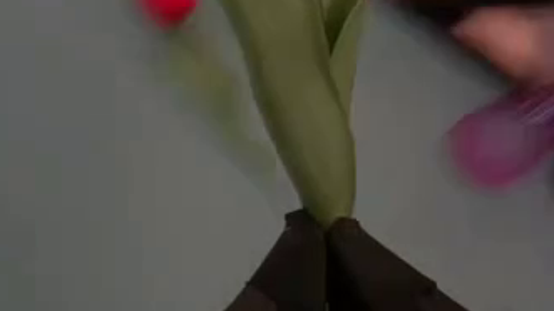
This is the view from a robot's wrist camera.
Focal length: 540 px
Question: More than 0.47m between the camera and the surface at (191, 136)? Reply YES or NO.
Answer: NO

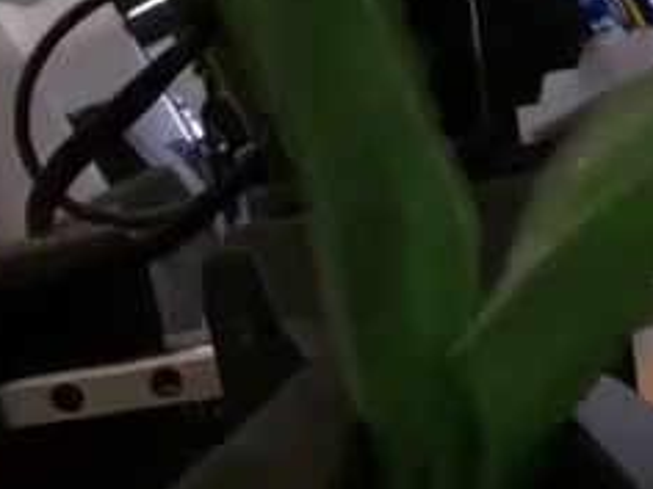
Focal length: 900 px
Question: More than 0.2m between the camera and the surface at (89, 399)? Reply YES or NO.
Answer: NO

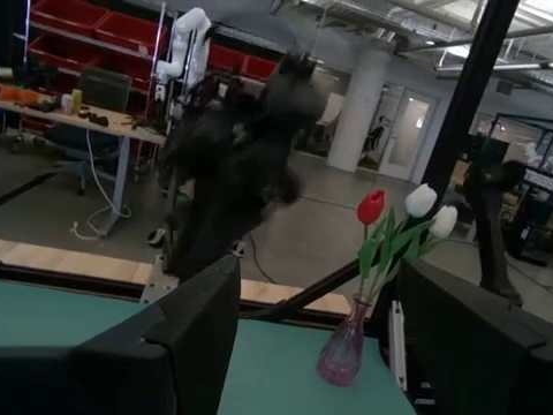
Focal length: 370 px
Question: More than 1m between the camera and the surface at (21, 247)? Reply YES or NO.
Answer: NO

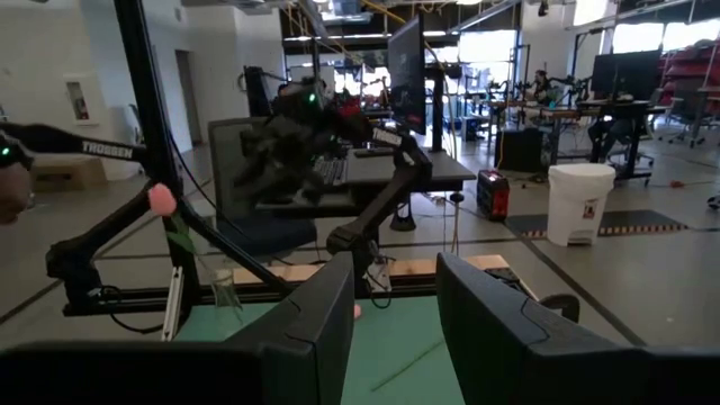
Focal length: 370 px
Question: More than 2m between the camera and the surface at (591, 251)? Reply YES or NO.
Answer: YES

